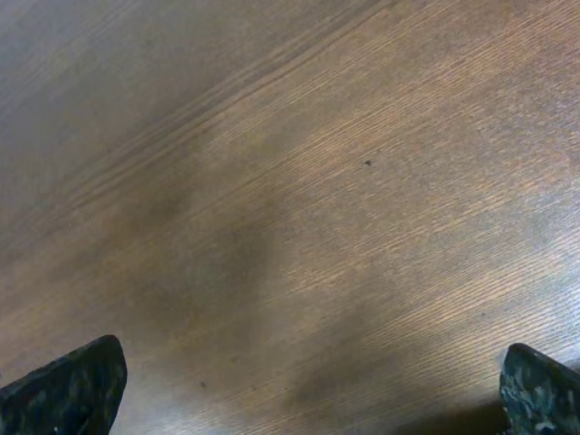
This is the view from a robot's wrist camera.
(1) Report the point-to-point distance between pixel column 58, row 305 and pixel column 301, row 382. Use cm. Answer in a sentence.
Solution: From pixel column 58, row 305 to pixel column 301, row 382 it is 28.0 cm.
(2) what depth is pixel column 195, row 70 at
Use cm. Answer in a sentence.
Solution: The camera is separated from pixel column 195, row 70 by 39.1 cm.
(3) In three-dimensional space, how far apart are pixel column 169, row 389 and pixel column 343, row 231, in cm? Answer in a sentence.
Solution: Pixel column 169, row 389 and pixel column 343, row 231 sit about 21.8 cm from each other.
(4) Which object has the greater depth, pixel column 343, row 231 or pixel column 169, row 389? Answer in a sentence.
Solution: Comparing how far pixel column 343, row 231 and pixel column 169, row 389 are from the camera, the farther is pixel column 169, row 389.
